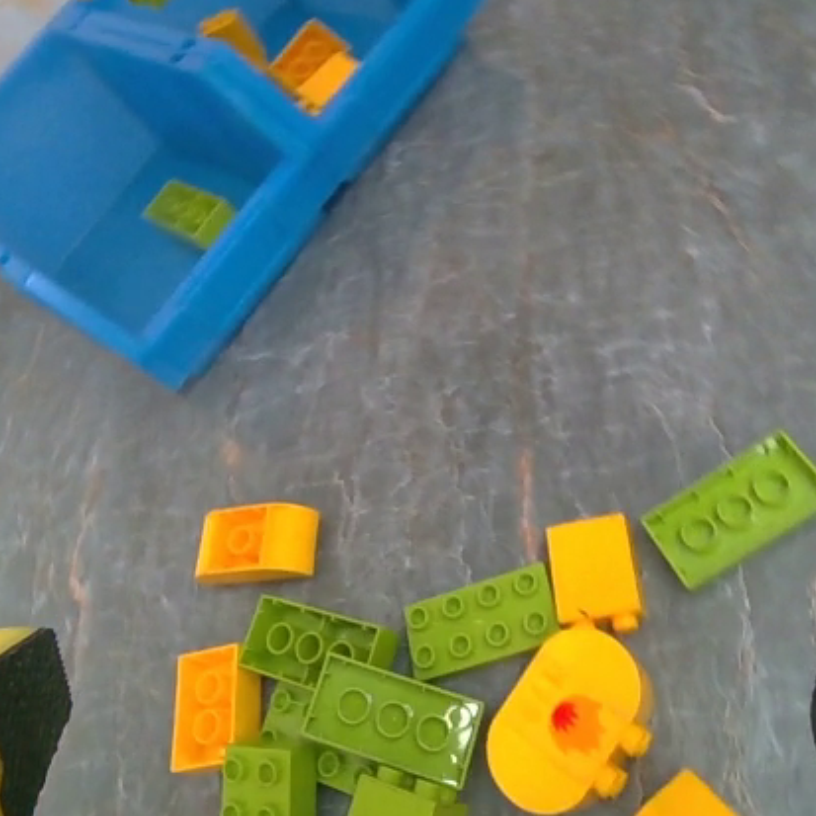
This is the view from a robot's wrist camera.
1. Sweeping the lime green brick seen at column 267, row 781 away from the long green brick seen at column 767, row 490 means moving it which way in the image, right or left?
Left.
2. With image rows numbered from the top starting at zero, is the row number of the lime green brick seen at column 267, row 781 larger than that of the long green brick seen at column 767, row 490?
Yes.
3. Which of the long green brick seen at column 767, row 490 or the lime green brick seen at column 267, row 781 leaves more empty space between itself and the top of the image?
The lime green brick.
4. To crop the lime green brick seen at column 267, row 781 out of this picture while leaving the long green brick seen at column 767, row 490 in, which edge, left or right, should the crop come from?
Left.
